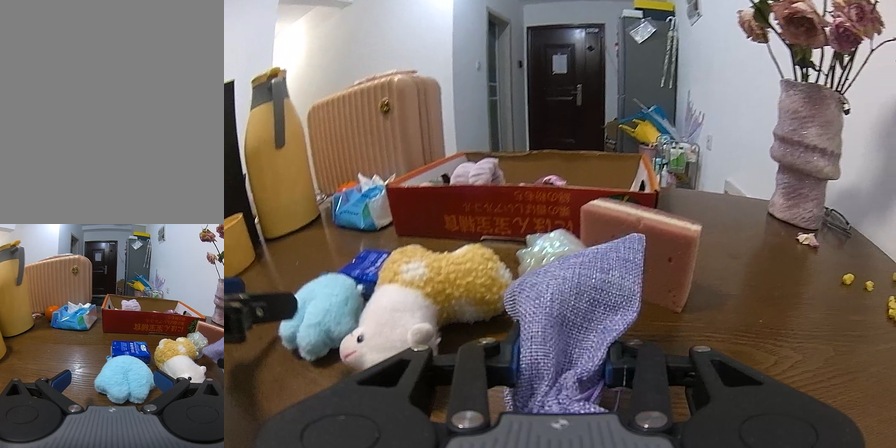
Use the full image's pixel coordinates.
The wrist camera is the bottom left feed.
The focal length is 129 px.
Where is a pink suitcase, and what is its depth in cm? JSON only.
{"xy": [58, 281], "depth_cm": 42.0}
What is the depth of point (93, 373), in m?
0.223
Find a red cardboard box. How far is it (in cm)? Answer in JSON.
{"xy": [148, 325], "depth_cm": 34.5}
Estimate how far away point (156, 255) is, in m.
2.019
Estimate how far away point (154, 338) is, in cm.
34.5
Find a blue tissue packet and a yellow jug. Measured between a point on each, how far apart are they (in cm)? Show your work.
Blue tissue packet: at (130, 348), depth ≈ 25.2 cm
Yellow jug: at (11, 292), depth ≈ 27.3 cm
Difference in the image plane ≈ 36.7 cm
Depth difference = 27.3 − 25.2 = 2.1 cm
Distance = √(difference in the image plane² + depth difference²) = √(36.7² + 2.1²) = 36.8 cm
